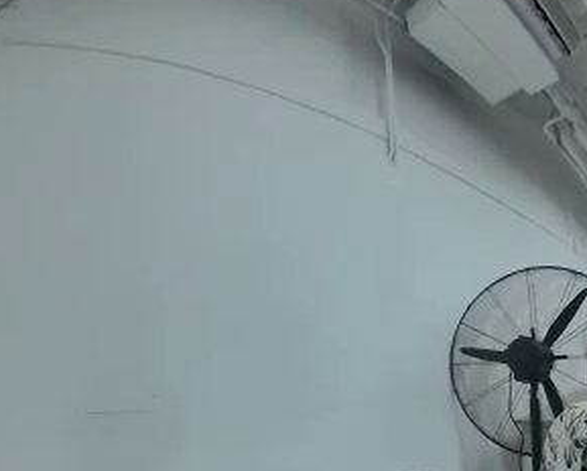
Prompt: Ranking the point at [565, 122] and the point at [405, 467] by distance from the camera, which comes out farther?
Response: the point at [565, 122]

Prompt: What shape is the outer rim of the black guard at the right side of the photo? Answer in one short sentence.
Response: The outer rim is round, like a circle.

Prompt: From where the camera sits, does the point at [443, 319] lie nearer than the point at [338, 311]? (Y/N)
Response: N

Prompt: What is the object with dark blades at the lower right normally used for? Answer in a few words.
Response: Moving air to cool people

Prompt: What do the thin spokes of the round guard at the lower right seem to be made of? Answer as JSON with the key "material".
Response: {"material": "metal"}

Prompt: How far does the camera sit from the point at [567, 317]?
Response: about 794 mm

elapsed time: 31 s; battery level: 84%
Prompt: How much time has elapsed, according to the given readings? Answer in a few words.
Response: 31 seconds

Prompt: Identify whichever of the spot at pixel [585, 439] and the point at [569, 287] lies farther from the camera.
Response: the point at [569, 287]

